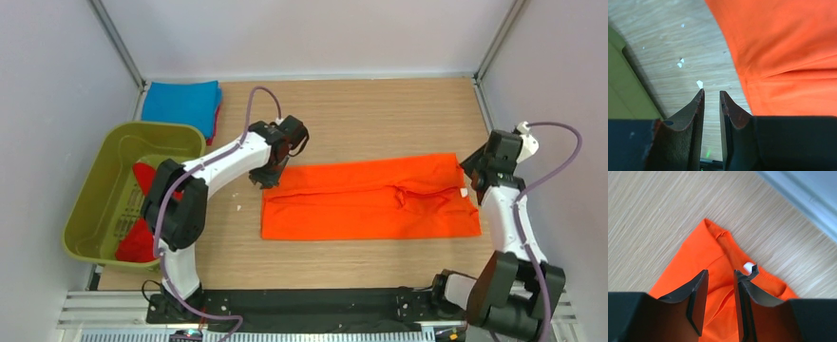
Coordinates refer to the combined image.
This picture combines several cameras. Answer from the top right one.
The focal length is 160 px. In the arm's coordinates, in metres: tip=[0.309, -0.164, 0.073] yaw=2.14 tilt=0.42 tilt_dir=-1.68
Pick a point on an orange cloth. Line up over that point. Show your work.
Orange cloth: pixel (781, 36)
Going straight down, the gripper lands at: (730, 60)
Offset right in the image ~ 0.052 m
Offset up in the image ~ 0.039 m
Image right, in the arm's axes = (cos(yaw), sin(yaw)) = (cos(2.14), sin(2.14)) = (-0.539, 0.842)
Image up, in the arm's axes = (-sin(yaw), cos(yaw)) = (-0.842, -0.539)
Move = offset right * image right + offset up * image up = 0.052 * (-0.539, 0.842) + 0.039 * (-0.842, -0.539) = (-0.061, 0.023) m
Target = tip + move = (0.309, -0.164) + (-0.061, 0.023) = (0.248, -0.141) m
Length of the move = sqrt((-0.061)**2 + 0.023**2) = 0.065 m
Lined up before moving (within 0.02 m)? 0.065 >= 0.02, so no
